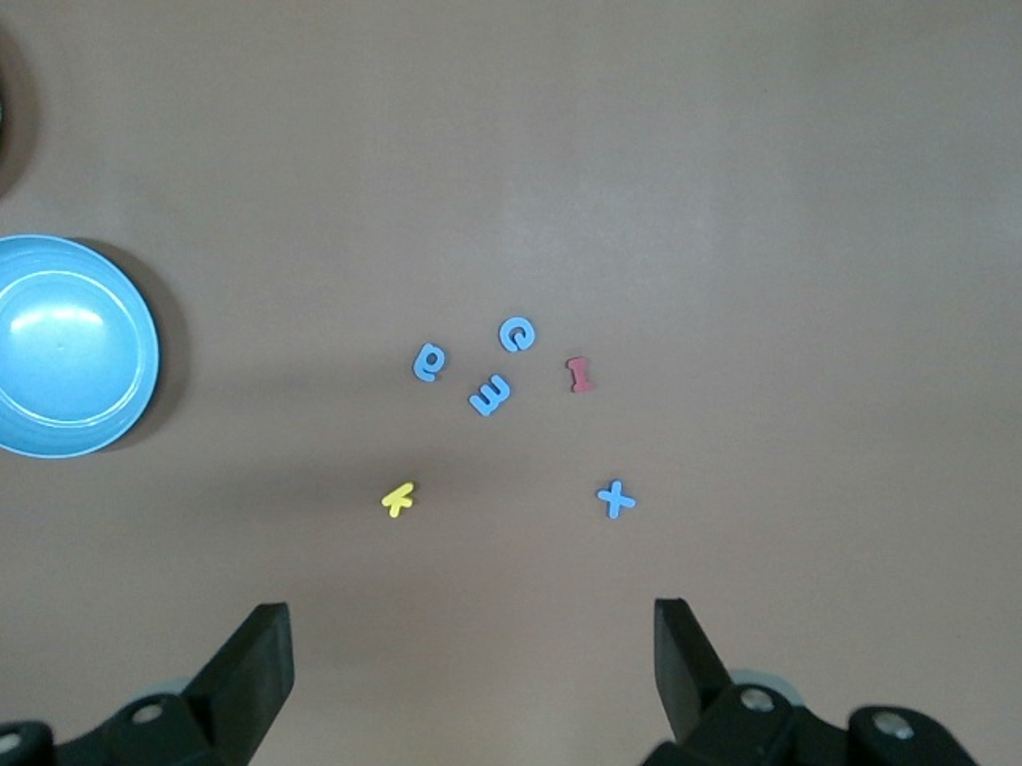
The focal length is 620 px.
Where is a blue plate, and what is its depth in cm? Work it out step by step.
Location: (80, 350)
Edge pixels: (79, 244), (79, 454)
Size in the image = 454 − 244 = 210 px
Physical size ≈ 18.8 cm
Depth = focal length × physical size ÷ size in the image = 620 × 18.8 ÷ 210 = 55.5 cm
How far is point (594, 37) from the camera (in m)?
0.54
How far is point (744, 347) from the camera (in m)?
0.58
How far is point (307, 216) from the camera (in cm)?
55.5
